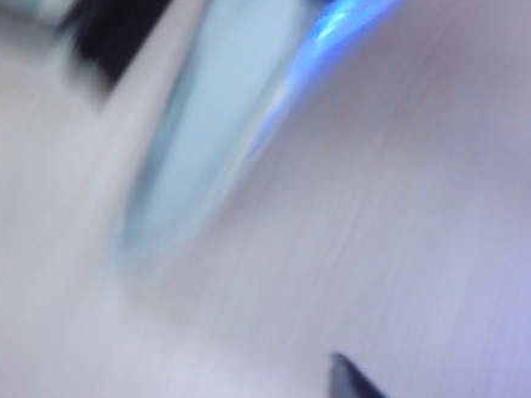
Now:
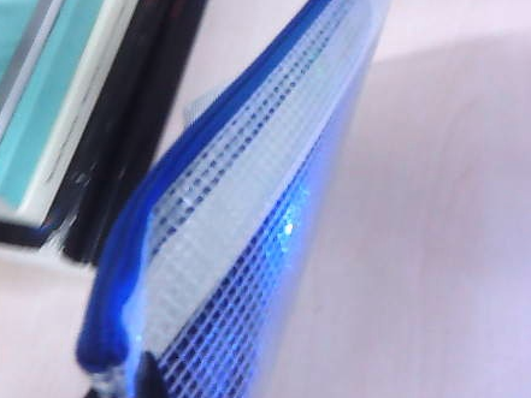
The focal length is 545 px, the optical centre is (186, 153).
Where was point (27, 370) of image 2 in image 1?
[18, 146]
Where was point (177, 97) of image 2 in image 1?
out of view
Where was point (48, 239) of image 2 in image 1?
[65, 32]
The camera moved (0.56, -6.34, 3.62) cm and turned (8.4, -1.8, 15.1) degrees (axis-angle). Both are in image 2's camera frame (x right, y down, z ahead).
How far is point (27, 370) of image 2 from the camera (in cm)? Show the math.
In image 1: (18, 146)
Lens distortion: small
Corrected for the turn = (18, 146) rotated by (-8.4, 1.8, -15.1) degrees = (49, 267)
Parallax in y = 267 - 370 = -103 px
Pixels from centre = 267 - 153 = 114 px
Depth = (focal length * move down - pixels from centre * move ahead) / parallax = (545 * (-6.34) - 114 * 3.62) / (-103) = (-3455.3 - 412.68) / (-103) = -3867.98 / (-103) = 37.6 cm
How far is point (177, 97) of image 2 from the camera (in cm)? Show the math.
In image 1: out of view, so can't triangulate
Estimated depth: about 44.9 cm
